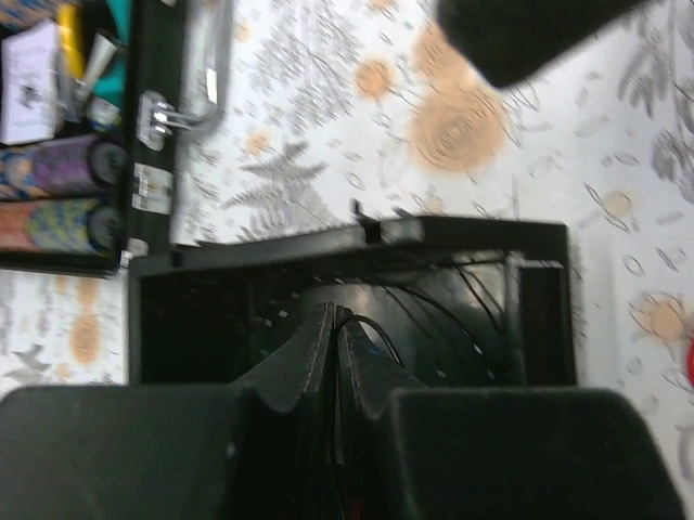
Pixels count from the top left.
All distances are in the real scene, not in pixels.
1. How far is it from point (261, 339) over to point (319, 193)? Roughly is fine.
90 mm.
2. How far is point (319, 193) from me, looking through this camera? Roughly is fine.
238 mm.
3. How far is point (261, 339) from me, looking through this camera? Roughly is fine.
246 mm.
4. Estimate the distance between the camera and point (22, 210). Roughly is fine.
303 mm.
5. Along the viewing direction, how far away is point (165, 204)? Roughly is fine.
277 mm.
6. what depth is point (318, 153) at
Roughly is fine.
240 mm.
